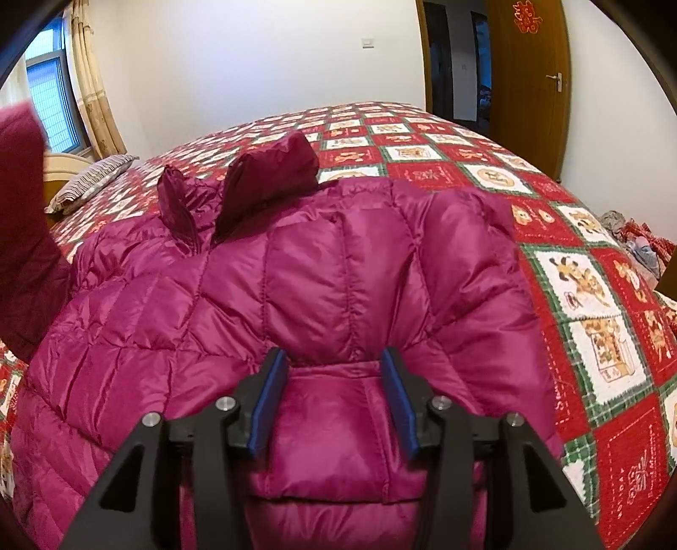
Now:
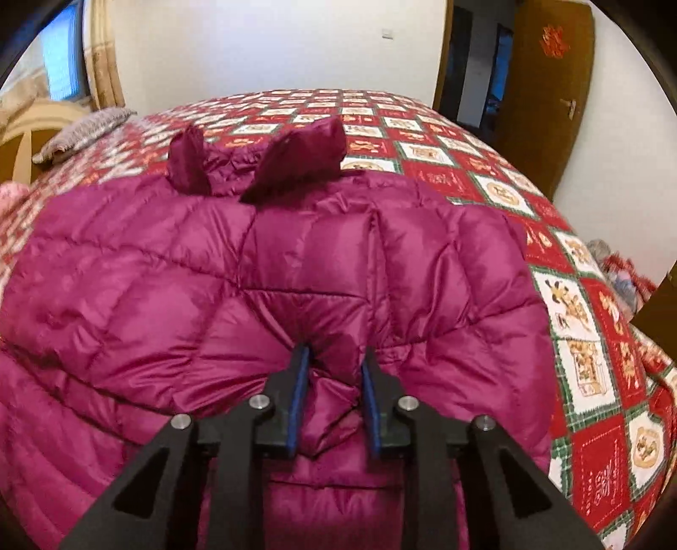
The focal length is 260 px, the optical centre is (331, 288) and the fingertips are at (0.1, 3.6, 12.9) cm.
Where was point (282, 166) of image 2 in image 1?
[245, 188]
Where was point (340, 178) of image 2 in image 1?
[316, 192]
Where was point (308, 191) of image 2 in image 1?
[279, 209]
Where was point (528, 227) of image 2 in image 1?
[526, 206]
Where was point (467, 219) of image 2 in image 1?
[432, 210]
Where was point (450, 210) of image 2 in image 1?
[422, 203]
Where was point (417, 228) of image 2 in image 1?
[378, 227]
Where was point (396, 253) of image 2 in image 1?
[358, 256]
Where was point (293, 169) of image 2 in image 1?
[258, 190]
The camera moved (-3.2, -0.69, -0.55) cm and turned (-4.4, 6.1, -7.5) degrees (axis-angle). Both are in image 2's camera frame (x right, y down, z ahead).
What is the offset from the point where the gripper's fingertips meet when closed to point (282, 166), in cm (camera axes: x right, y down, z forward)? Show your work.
Match in image 1: (245, 188)
Lens distortion: small
Without the rotation = (245, 188) rotated by (4.4, -6.1, 7.5) degrees = (226, 146)
Disparity in x = 226 - 282 = -56 px
Pixels from centre = 226 - 331 = -105 px
Depth = (focal length × move right - pixels from centre × move ahead) / disparity = (260 × (-3.2) - (-105) × (-0.55)) / (-56) = (-832 - 57.75) / (-56) = -889.75 / (-56) = 15.9 cm
Right of the camera ≈ -3.3 cm
Down from the camera ≈ -8.2 cm
Offset = (right, down, depth) - fingertips = (-3.3, -8.2, 15.9) - (0.1, 3.6, 12.9) = (-3.4, -11.8, 3.0) cm
Is that point where the fingertips would close? no
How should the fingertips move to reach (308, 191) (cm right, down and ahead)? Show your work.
Match in image 1: (279, 209)
Lens distortion: small
Without the rotation = (279, 209) rotated by (4.4, -6.1, 7.5) degrees = (260, 176)
Disparity in x = 260 - 308 = -48 px
Pixels from centre = 260 - 331 = -71 px
Depth = (focal length × move right - pixels from centre × move ahead) / disparity = (260 × (-3.2) - (-71) × (-0.55)) / (-48) = (-832 - 39.05) / (-48) = -871.05 / (-48) = 18.1 cm
Right of the camera ≈ -1.7 cm
Down from the camera ≈ -7.1 cm
Offset = (right, down, depth) - fingertips = (-1.7, -7.1, 18.1) - (0.1, 3.6, 12.9) = (-1.8, -10.7, 5.2) cm
Is that point where the fingertips would close? no
